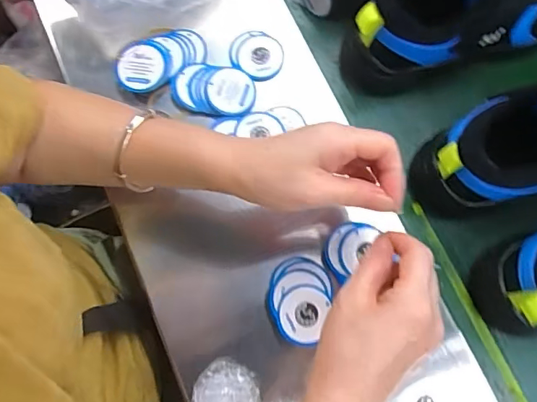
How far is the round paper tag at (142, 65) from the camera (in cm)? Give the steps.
Endpoints: (142, 41), (142, 95)
Actual size ≈ 5.4 cm
Size in pixels = 95 − 41 = 54 px
Focal length ≈ 480 px
Depth = focal length × actual size / size in pixels = 480 × 5.4 / 54 = 48.0 cm
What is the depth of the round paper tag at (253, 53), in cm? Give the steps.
Endpoints: (228, 55), (284, 55)
Actual size ≈ 5.7 cm
Size in pixels = 284 − 228 = 56 px
Depth = focal length × actual size / size in pixels = 480 × 5.7 / 56 = 48.9 cm
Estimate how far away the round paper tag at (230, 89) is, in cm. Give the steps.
Endpoints: (205, 92), (256, 92)
Actual size ≈ 5.0 cm
Size in pixels = 256 − 205 = 51 px
Depth = focal length × actual size / size in pixels = 480 × 5.0 / 51 = 47.1 cm
